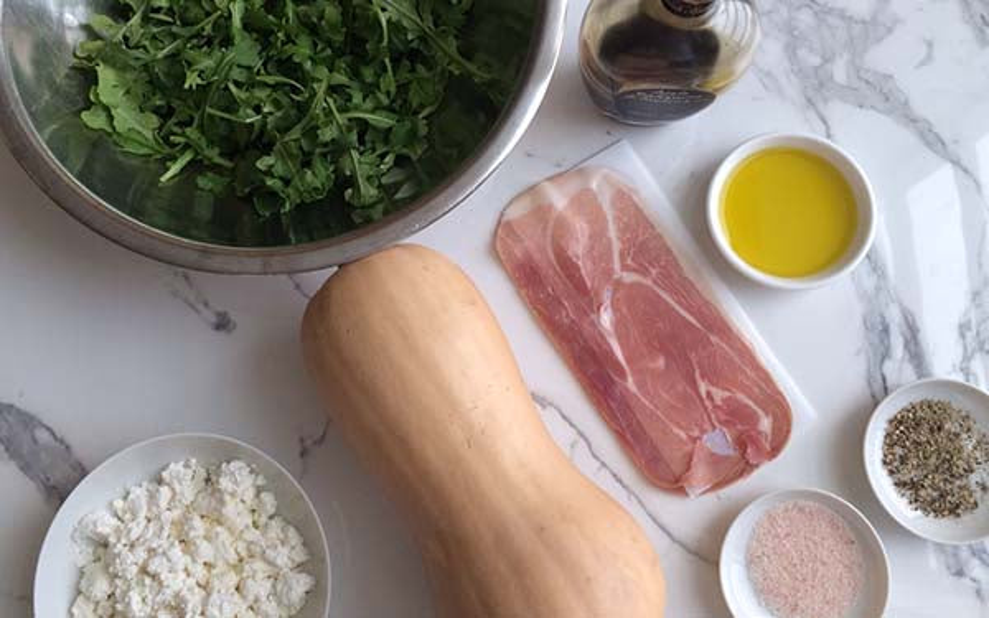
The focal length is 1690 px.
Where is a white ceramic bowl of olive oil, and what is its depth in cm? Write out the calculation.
Pixel: (792, 211)
Endpoints: (709, 191), (874, 229)
Apparent size = sqrt((874 - 709)^2 + (229 - 191)^2) = 169 px
Physical size ≈ 7.8 cm
Depth = focal length * physical size / apparent size = 1690 * 7.8 / 169 = 78.0 cm
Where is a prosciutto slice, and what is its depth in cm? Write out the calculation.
Pixel: (642, 333)
Endpoints: (533, 188), (747, 472)
Apparent size = sqrt((747 - 533)^2 + (472 - 188)^2) = 356 px
Physical size ≈ 16.5 cm
Depth = focal length * physical size / apparent size = 1690 * 16.5 / 356 = 78.3 cm
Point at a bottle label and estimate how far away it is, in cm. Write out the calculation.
Pixel: (660, 104)
Endpoints: (615, 107), (712, 99)
Apparent size = sqrt((712 - 615)^2 + (107 - 99)^2) = 97 px
Physical size ≈ 4.4 cm
Depth = focal length * physical size / apparent size = 1690 * 4.4 / 97 = 76.7 cm
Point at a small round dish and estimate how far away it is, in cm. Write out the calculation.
Pixel: (839, 165)
Endpoints: (707, 191), (876, 223)
Apparent size = sqrt((876 - 707)^2 + (223 - 191)^2) = 172 px
Physical size ≈ 7.9 cm
Depth = focal length * physical size / apparent size = 1690 * 7.9 / 172 = 77.6 cm
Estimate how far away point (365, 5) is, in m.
0.72
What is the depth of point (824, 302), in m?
0.79
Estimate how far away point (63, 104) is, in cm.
72.2
